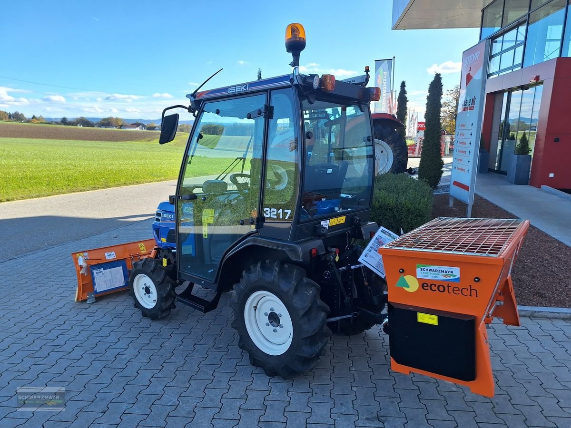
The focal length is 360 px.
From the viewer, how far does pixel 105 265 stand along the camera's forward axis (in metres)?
4.52

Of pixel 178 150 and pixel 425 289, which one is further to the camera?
pixel 178 150

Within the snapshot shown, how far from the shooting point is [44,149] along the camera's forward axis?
113 feet

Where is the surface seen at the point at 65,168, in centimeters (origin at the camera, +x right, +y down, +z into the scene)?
(-1232, -257, 2039)

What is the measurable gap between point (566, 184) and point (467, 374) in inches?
412

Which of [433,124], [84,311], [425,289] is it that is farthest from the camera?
[433,124]

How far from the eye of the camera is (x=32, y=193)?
12578 millimetres

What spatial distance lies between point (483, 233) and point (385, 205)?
9.79 feet

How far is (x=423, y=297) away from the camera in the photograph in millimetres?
2285

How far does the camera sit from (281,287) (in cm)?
275

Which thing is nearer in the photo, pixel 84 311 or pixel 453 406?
pixel 453 406

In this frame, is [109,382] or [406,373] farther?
[109,382]

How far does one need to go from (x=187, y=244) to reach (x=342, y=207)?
5.24 feet

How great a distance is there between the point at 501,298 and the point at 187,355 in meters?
2.81

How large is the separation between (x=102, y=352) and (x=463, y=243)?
3.29 m

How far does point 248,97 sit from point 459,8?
14.3 metres

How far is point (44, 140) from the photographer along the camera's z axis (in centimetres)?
4641

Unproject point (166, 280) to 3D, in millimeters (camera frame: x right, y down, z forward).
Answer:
(-1243, 700, 3816)

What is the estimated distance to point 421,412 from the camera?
2.60 metres

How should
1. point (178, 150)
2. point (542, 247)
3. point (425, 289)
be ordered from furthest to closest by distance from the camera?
point (178, 150) > point (542, 247) > point (425, 289)

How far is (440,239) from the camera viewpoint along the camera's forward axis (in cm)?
256

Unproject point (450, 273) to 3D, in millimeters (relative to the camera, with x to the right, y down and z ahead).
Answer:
(979, 353, 2156)

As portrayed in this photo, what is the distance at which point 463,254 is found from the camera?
2.12 meters
